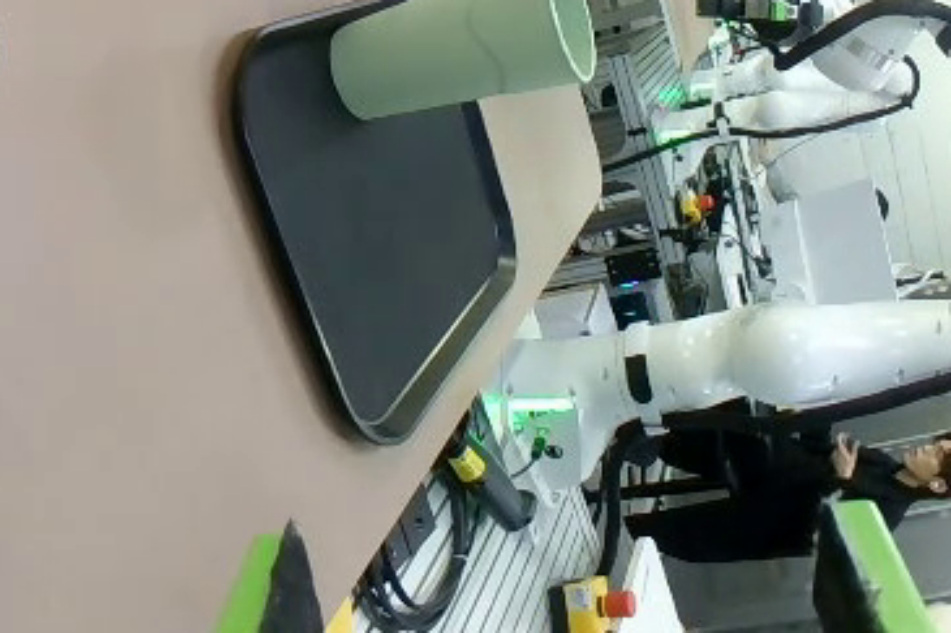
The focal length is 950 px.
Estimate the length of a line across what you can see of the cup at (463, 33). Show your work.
Real size ~ 17.1 cm
Edges: (331, 56), (588, 12)
Apparent size = sqrt((588 - 331)**2 + (56 - 12)**2) = 261 px
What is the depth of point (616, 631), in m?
1.16
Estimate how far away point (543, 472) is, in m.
1.13
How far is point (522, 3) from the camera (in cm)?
54.5
